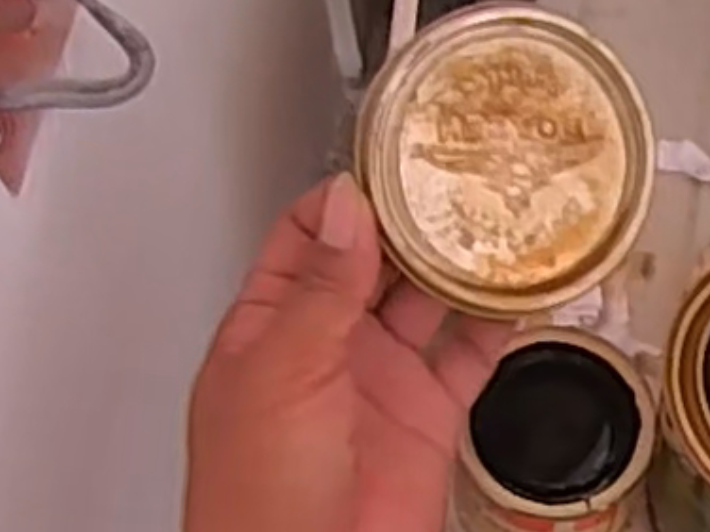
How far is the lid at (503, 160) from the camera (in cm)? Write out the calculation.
Edges: (503, 2), (503, 319)
Actual span ≈ 9.9 cm
Span in the image = 319 − 2 = 317 px
Focal length ≈ 1250 px
Distance from the camera = focal length × actual span / span in the image = 1250 × 9.9 / 317 = 39.0 cm
